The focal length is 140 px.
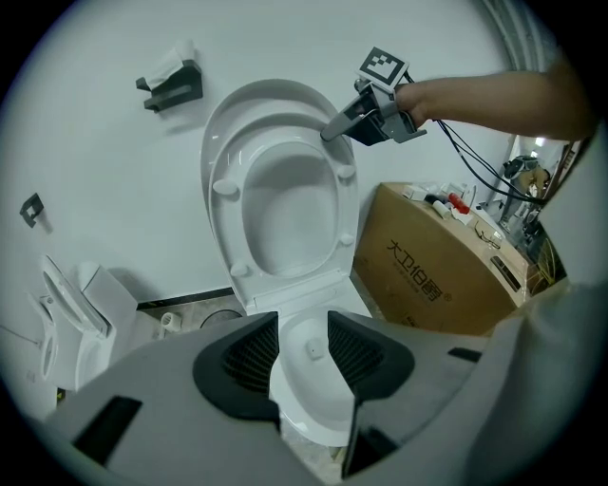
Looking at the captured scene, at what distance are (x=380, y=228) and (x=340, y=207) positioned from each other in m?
0.455

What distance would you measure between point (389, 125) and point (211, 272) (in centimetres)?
93.7

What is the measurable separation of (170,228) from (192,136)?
0.393 metres

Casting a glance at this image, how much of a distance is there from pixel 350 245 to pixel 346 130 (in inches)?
13.45

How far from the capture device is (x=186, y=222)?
1.663 ft

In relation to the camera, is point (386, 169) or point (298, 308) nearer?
point (298, 308)

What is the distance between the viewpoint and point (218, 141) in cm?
22.9

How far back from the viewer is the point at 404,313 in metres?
0.633

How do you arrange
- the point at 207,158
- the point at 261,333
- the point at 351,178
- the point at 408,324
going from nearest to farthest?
the point at 261,333 → the point at 207,158 → the point at 351,178 → the point at 408,324

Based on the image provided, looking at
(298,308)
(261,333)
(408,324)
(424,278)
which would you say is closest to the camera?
(261,333)

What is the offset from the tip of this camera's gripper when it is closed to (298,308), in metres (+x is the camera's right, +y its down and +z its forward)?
(-0.022, 0.146, 0.312)

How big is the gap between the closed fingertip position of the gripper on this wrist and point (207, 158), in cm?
31.2

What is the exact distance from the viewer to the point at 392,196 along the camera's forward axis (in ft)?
1.998

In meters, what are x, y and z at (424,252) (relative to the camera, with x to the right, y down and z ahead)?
(0.504, 0.035, 0.496)

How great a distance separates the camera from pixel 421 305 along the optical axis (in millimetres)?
525

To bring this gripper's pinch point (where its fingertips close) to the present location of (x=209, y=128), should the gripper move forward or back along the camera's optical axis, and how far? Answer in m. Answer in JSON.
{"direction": "forward", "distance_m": 0.085}

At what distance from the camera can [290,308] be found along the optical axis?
419mm

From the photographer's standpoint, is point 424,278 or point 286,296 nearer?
point 286,296

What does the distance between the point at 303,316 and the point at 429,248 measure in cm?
55.1

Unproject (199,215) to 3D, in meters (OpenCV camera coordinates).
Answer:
(-0.424, -0.114, 0.512)

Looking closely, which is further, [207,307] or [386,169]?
[207,307]

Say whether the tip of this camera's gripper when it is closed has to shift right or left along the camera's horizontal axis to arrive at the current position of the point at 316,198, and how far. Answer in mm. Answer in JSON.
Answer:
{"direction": "right", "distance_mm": 29}

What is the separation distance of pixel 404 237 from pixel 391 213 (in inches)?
5.33

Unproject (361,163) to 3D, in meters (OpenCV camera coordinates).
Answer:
(0.262, -0.362, 0.575)

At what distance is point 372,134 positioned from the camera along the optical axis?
0.744 ft

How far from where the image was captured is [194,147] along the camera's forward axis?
0.352 metres

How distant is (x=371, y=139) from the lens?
0.773 ft
